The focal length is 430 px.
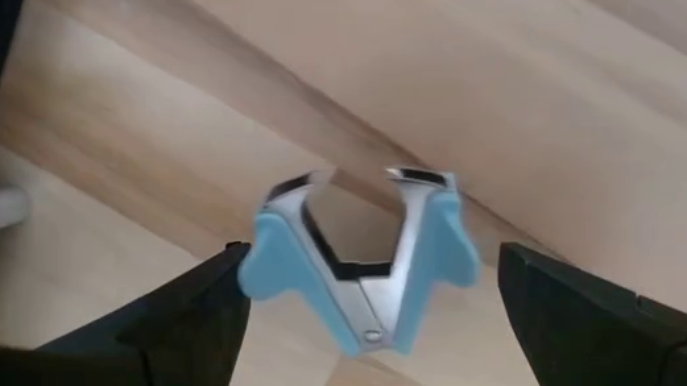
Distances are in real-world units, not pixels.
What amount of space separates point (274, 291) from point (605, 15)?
0.339 ft

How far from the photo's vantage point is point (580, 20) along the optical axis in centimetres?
10.4

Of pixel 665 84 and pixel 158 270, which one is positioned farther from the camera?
pixel 158 270

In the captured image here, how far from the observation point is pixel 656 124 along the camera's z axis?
0.352 feet

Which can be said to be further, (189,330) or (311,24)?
(311,24)

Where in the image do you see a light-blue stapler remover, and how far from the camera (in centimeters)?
[375,303], 10.2 centimeters

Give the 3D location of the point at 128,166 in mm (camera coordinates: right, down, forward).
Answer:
(-63, -8, 124)

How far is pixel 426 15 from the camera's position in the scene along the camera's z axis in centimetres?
10.7

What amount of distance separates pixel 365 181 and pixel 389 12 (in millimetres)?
44

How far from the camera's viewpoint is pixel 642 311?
0.227 feet

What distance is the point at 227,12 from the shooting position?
0.11 meters

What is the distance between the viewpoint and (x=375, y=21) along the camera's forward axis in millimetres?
108

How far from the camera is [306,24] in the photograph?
110 millimetres

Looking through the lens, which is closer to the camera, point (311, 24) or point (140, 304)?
point (140, 304)

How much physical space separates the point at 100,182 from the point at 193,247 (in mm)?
33

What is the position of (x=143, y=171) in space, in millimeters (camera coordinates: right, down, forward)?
(-58, -6, 124)

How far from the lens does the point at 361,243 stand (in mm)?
122

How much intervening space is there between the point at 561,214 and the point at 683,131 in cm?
3.6
